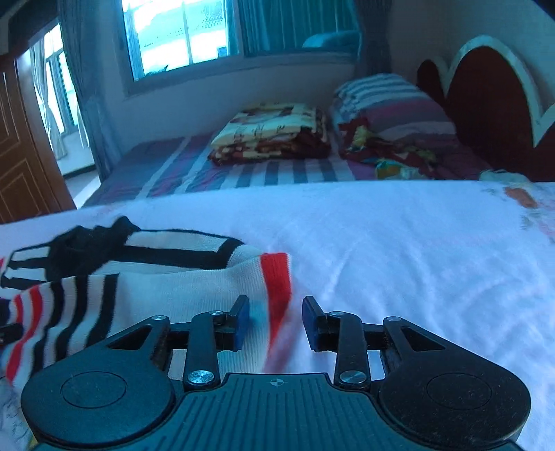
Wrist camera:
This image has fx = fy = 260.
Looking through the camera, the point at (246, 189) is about 31 centimetres away.
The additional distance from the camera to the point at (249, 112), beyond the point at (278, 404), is 122 centimetres.
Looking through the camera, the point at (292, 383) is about 6 centimetres away.
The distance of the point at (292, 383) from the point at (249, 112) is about 141 centimetres.
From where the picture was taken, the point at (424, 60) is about 114 centimetres away.
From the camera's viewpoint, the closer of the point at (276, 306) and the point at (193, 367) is the point at (193, 367).
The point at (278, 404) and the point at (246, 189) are 28 centimetres apart.
